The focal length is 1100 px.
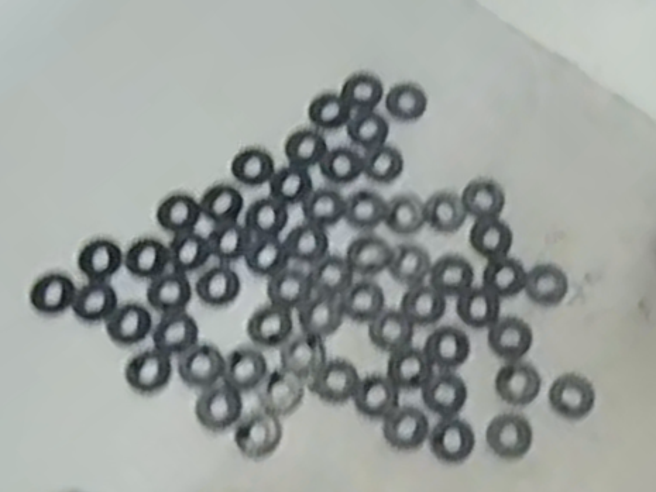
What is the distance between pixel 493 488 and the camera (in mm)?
256

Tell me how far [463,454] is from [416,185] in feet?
0.223

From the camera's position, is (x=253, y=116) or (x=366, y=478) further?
(x=253, y=116)

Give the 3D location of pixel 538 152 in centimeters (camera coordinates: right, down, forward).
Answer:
(5.4, -2.4, 28.0)

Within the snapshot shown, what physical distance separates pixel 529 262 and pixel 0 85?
148mm

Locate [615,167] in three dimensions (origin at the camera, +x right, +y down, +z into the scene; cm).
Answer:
(7.4, -2.0, 27.7)

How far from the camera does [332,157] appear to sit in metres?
0.282

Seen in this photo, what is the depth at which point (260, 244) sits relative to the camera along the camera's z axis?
0.908 feet

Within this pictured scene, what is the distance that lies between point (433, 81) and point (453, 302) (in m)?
0.060

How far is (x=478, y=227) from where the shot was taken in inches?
10.80

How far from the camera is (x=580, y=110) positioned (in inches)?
11.14

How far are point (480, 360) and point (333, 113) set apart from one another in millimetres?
74

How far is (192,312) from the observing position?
0.894 ft

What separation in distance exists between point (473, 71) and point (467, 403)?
0.288 ft

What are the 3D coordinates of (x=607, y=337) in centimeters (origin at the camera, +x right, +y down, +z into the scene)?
(6.8, 2.2, 26.4)

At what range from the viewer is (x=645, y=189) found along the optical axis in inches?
10.74

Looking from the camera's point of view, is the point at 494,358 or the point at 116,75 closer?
the point at 494,358

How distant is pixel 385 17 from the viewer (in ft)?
0.961

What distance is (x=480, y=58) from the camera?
0.290 m
